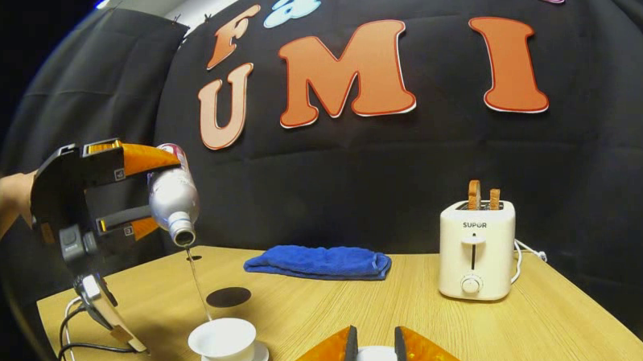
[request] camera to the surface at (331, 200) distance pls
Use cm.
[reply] 67.9 centimeters.
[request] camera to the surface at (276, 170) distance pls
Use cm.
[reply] 75.3 centimeters.
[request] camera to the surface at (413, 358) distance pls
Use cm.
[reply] 8.8 centimeters.
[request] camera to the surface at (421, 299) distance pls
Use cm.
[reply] 36.5 centimeters.
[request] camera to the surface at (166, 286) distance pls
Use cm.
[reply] 51.5 centimeters.
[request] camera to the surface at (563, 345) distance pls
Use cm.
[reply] 13.2 centimeters.
